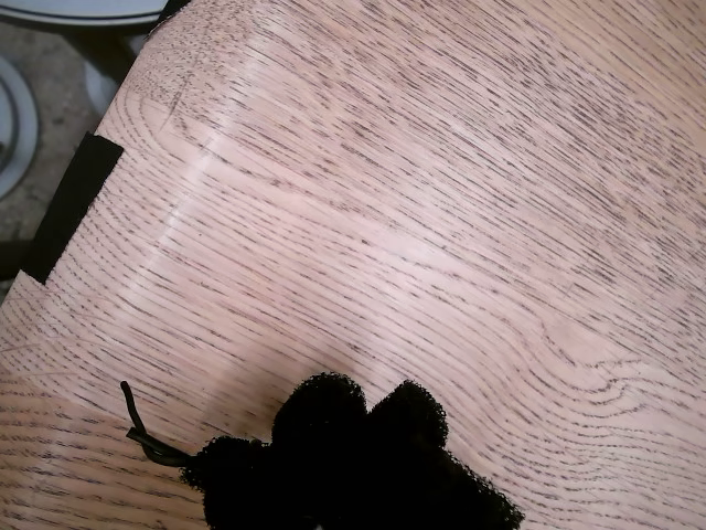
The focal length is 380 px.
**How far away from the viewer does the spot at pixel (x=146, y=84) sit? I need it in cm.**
12.0

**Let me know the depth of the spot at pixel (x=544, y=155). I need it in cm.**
12.9

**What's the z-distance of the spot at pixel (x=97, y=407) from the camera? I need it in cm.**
10.5

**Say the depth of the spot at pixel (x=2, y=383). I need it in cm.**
9.4

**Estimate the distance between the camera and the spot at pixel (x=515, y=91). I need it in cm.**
12.3

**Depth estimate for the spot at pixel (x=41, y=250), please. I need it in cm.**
10.0

